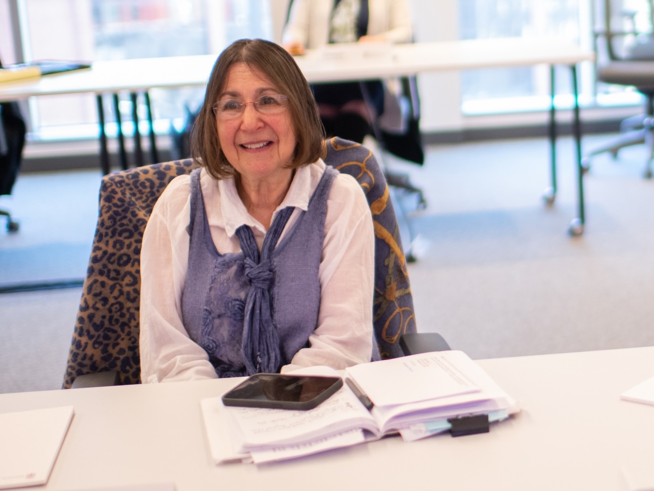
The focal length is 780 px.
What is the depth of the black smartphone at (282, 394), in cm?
106.6
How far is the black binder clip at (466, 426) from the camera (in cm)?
99.3
